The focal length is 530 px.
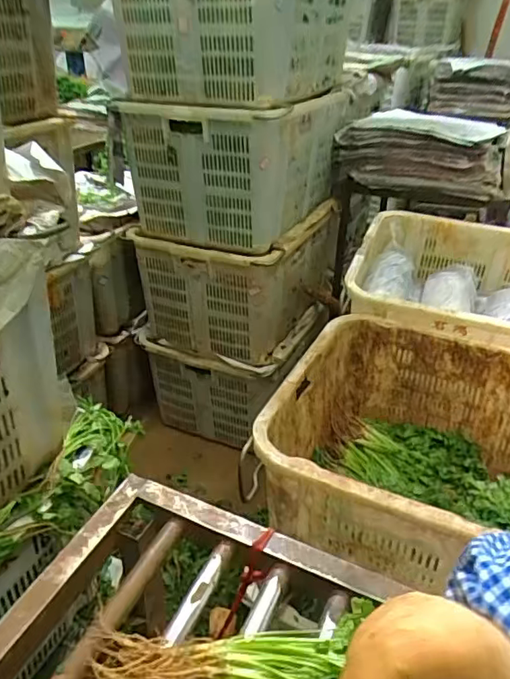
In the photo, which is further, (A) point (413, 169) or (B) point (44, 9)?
(A) point (413, 169)

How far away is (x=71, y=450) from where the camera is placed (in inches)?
30.13

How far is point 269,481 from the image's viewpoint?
0.826 metres

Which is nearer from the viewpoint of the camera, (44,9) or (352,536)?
(352,536)

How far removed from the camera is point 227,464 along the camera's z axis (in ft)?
5.860

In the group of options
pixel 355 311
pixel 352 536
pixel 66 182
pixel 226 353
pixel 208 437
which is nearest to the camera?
pixel 66 182

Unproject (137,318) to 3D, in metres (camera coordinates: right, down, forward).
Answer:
(-0.393, -0.069, 1.787)

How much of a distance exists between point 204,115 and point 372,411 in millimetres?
798

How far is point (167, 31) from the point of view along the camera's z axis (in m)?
1.245

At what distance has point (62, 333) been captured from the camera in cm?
145.5

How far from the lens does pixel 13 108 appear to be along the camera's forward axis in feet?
3.888

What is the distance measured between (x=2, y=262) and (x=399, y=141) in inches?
55.21

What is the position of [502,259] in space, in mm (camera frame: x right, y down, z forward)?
(681, -221, 1472)

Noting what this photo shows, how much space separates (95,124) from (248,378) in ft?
4.735

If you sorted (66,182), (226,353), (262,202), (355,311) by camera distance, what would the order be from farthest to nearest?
(226,353) → (262,202) → (355,311) → (66,182)

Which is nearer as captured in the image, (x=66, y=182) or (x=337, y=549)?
(x=66, y=182)

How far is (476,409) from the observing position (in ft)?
3.589

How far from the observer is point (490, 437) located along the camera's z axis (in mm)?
1109

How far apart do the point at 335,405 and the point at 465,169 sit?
35.68 inches

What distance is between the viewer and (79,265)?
1.441 meters

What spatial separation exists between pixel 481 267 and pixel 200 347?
2.739 ft

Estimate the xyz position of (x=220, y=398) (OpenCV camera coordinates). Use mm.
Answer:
(-110, 189, 1696)

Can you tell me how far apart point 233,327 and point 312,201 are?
472 mm
